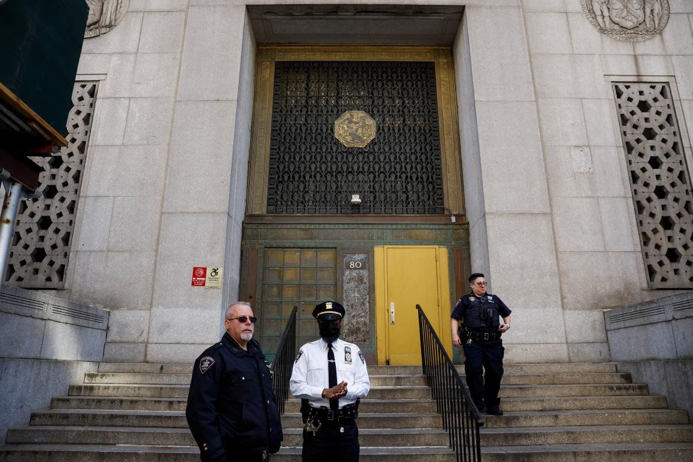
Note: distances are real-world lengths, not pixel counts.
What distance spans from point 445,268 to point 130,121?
7.22 metres

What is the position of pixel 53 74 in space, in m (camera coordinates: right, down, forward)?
(-2.57, -1.37, 4.28)

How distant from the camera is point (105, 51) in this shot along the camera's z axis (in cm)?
1069

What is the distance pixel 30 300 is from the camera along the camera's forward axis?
6918mm

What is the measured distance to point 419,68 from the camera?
38.9 feet

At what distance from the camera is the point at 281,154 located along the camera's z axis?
11.0 meters

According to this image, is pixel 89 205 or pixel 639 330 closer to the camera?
pixel 639 330

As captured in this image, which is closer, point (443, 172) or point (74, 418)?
point (74, 418)

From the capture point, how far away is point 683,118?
10180 millimetres

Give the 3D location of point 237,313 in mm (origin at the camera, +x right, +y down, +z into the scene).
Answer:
(-769, 577, 3439)

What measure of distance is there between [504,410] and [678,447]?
1.90m

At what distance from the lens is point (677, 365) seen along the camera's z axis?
6.52 m

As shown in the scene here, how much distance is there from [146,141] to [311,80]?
409 cm

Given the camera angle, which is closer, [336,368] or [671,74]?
[336,368]

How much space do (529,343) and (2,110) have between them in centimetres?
822

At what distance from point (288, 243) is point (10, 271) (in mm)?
5295

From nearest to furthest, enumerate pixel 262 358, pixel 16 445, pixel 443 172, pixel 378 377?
1. pixel 262 358
2. pixel 16 445
3. pixel 378 377
4. pixel 443 172

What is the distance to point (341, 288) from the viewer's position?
9.94m

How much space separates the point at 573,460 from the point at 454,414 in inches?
52.1

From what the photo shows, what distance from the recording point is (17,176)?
399 centimetres

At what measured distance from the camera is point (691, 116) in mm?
10188

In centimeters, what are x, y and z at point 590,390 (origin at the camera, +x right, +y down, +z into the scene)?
(353, 230, 706)

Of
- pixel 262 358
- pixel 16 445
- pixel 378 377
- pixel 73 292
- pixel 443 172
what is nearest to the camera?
pixel 262 358
